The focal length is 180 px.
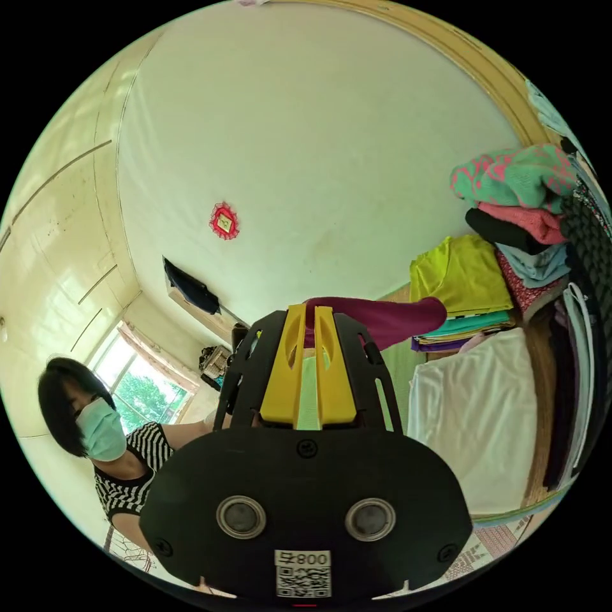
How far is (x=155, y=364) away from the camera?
225.3cm

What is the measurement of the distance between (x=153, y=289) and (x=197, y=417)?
219.3 centimetres

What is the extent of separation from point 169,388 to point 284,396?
3.462m

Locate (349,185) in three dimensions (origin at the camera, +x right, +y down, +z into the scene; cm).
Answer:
(16.7, -45.9, 54.5)

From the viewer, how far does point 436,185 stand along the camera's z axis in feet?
1.357

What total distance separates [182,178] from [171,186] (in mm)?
135

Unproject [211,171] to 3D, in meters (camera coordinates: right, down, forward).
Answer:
(-0.449, -0.673, 0.636)

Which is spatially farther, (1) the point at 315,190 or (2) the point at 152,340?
(2) the point at 152,340

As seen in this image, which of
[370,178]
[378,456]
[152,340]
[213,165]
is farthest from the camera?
[152,340]

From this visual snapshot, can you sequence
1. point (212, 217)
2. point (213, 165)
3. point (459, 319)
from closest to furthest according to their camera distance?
point (459, 319), point (213, 165), point (212, 217)

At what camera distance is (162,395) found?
2.236m

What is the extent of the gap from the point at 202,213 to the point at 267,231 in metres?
0.443

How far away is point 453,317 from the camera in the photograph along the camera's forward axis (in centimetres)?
34.6

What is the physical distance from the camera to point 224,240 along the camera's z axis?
95.4 centimetres

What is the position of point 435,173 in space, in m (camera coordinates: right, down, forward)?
(0.439, -0.456, 0.386)

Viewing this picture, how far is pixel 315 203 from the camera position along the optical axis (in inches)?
25.38

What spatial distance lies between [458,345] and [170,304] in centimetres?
307.7

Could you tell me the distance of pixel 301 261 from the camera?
0.897 metres

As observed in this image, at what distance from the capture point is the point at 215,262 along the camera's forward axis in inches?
44.63

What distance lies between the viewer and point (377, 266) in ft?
2.492

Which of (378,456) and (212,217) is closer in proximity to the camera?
(378,456)

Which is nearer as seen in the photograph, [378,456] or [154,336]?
[378,456]

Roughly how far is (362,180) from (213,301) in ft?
4.810
